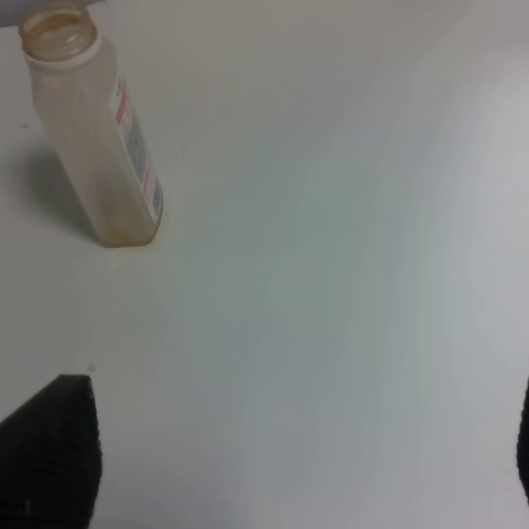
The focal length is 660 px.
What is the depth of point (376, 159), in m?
0.448
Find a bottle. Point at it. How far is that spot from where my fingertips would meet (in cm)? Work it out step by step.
Where the fingertips would meet: pixel (315, 439), depth ≈ 12.0 cm
Bottle: pixel (95, 133), depth ≈ 34.0 cm
Ahead = object depth - fingertip depth = 34.0 - 12.0 = 22.0 cm
Right of the fingertips ≈ -10.4 cm
Down from the fingertips ≈ -9.9 cm
Straight-line distance = sqrt(ahead^2 + right^2 + down^2) = sqrt(22.0^2 + (-10.4)^2 + (-9.9)^2) = 26.3 cm
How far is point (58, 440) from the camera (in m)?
0.099
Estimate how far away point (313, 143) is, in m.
0.460
